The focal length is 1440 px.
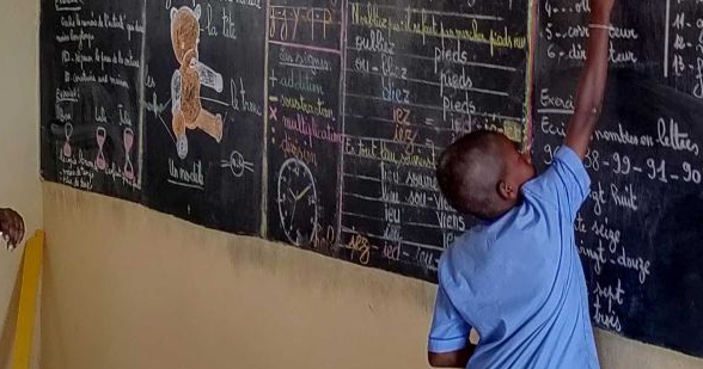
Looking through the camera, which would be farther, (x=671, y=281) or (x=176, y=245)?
(x=176, y=245)

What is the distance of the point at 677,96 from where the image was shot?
284 cm

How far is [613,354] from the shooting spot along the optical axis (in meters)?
3.08

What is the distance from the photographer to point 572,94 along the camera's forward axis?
123 inches

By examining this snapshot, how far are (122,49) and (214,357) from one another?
3.86ft

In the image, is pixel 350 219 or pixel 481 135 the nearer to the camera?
pixel 481 135

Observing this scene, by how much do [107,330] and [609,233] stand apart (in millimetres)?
2825

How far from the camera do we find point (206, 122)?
464cm

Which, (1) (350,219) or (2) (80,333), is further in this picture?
(2) (80,333)

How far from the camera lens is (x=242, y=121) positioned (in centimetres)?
444

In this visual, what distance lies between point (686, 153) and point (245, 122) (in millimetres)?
1872

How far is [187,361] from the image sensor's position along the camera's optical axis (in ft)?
16.1

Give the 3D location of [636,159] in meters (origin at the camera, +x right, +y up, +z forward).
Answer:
(0.59, 0.05, 2.96)

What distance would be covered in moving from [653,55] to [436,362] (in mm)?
767

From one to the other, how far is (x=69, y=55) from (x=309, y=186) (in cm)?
185

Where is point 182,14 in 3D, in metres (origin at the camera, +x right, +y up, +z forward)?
(-0.54, 0.55, 4.78)

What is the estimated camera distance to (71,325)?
574 centimetres

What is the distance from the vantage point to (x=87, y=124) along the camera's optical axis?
216 inches

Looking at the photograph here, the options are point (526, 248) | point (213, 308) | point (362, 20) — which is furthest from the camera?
point (213, 308)

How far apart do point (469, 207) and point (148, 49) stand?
2418mm

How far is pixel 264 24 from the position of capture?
4.30m

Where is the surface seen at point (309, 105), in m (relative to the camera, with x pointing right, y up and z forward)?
(-0.12, 0.22, 4.07)

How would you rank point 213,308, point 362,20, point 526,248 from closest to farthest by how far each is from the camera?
point 526,248 < point 362,20 < point 213,308
